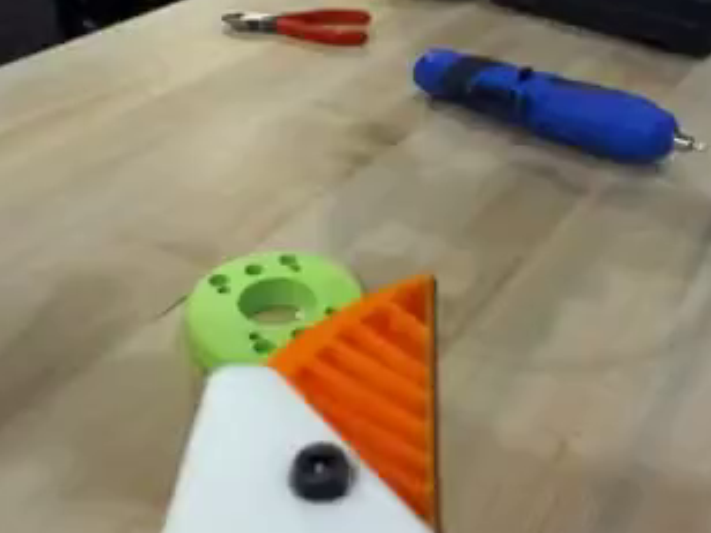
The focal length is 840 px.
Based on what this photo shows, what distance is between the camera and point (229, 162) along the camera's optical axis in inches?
22.69

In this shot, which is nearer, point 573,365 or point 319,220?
point 573,365

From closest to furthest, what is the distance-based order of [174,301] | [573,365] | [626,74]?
1. [573,365]
2. [174,301]
3. [626,74]

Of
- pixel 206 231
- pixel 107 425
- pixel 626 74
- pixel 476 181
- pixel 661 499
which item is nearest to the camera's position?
pixel 661 499

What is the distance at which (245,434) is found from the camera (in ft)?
0.460

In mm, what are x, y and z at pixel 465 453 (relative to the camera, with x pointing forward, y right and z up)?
(371, 49, -83)

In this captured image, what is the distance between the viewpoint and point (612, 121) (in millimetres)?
571

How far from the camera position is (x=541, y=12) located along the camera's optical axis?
831mm

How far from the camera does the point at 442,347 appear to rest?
1.404 ft

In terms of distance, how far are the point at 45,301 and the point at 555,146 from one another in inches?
14.32

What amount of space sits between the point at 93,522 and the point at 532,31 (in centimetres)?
63.2

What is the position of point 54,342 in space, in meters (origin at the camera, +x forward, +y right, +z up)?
(0.428, -0.147, -0.038)

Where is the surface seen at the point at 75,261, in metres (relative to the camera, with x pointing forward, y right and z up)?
(0.482, -0.154, 0.002)

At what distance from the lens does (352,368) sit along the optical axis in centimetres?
16.3

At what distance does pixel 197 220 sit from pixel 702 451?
12.38 inches

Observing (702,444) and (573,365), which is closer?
(702,444)

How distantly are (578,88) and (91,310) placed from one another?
1.184ft

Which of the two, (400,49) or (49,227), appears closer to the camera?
(49,227)

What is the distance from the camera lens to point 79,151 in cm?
58.5

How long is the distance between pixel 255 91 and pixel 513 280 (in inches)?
11.63

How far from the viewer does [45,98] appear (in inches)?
25.58

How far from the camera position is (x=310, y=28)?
0.760 meters

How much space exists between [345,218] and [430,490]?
395 millimetres
